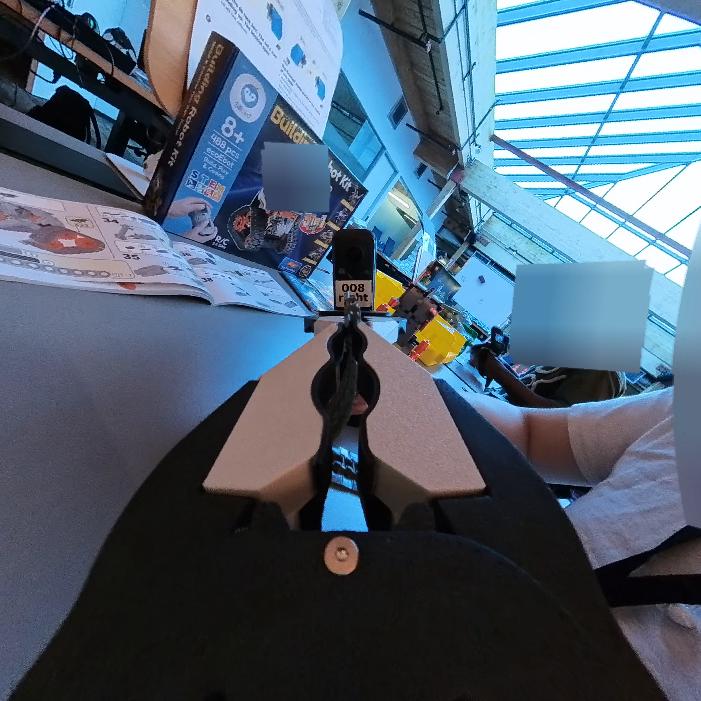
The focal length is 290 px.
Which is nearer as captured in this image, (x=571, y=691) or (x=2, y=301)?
(x=571, y=691)

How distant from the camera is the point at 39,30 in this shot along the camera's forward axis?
1.053m

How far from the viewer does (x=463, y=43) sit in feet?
12.651

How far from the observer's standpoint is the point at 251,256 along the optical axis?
1.692 feet

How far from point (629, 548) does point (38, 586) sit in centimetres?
37.7

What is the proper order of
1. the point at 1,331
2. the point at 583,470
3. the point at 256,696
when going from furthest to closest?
the point at 583,470 → the point at 1,331 → the point at 256,696

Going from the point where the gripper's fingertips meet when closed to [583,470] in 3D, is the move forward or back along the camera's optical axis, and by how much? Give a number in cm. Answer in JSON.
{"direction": "forward", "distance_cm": 20.6}

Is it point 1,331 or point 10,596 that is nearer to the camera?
point 10,596

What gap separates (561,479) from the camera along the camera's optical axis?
38.2 cm

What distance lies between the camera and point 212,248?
1.497 ft

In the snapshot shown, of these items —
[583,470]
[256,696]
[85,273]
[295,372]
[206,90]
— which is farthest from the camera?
[583,470]

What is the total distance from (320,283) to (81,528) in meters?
0.635

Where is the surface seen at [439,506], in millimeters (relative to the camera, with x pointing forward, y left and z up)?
(61, -19, -33)

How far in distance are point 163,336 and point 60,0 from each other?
162.24 inches

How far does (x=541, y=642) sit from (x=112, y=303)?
0.298 m

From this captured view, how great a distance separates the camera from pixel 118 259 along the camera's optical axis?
10.30 inches

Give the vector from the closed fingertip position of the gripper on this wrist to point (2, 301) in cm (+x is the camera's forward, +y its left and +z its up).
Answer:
(2.5, 21.0, 1.5)

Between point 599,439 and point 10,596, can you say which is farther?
point 599,439

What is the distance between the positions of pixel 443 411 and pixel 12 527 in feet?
0.539

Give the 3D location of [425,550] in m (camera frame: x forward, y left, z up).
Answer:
(0.051, -0.013, -0.034)

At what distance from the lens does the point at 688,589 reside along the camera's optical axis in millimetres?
199

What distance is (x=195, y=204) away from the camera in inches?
15.62

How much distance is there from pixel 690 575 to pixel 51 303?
475mm

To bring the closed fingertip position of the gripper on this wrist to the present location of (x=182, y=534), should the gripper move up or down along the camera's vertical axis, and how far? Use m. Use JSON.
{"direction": "down", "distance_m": 0.050}

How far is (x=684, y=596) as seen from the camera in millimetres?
199

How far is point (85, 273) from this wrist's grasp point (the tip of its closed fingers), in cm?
23.0

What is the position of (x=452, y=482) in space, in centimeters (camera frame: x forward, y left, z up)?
(6.5, -2.3, -2.9)
